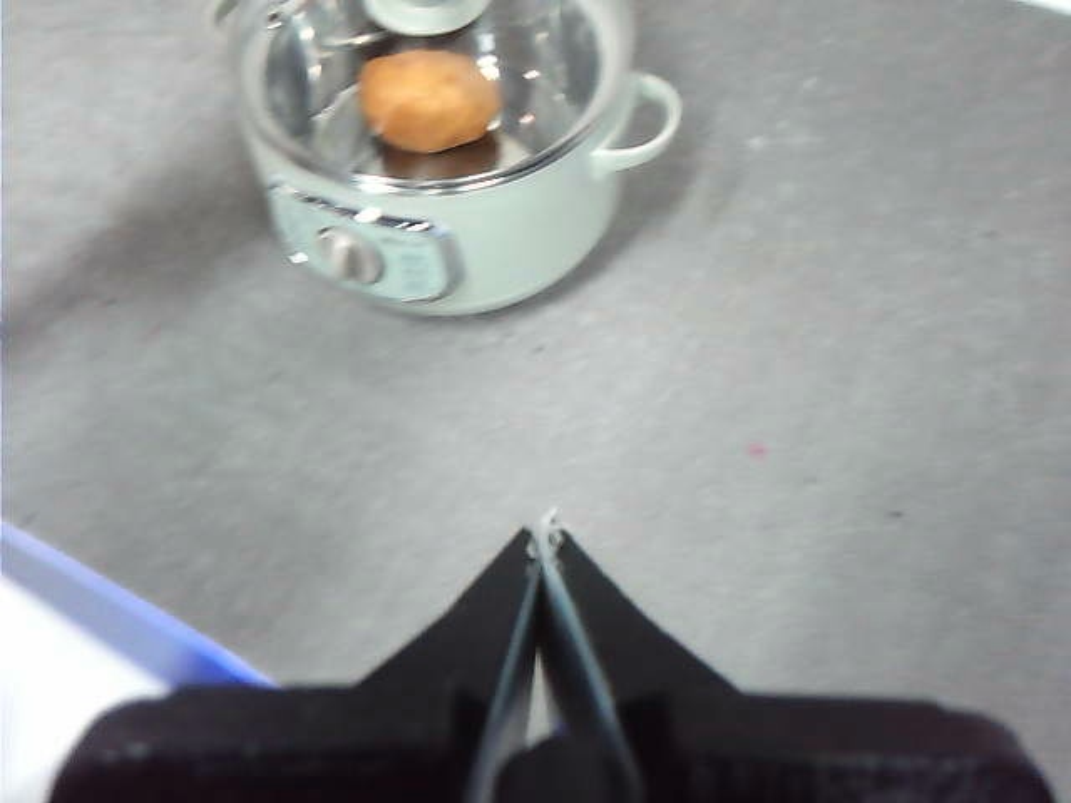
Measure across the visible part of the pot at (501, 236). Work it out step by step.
Physical span ≈ 23.6 cm
Edge pixels: (251, 158), (655, 158)
Span in the image = 655 - 251 = 404 px
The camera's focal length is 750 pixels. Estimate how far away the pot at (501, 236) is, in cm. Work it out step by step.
Distance = focal length * physical span / span in the image = 750 * 23.6 / 404 = 43.8 cm
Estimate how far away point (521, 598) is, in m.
0.100
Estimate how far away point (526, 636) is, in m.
0.101
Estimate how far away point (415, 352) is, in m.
0.513
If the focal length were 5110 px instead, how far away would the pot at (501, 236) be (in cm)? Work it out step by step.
Distance = focal length * physical span / span in the image = 5110 * 23.6 / 404 = 298.5 cm
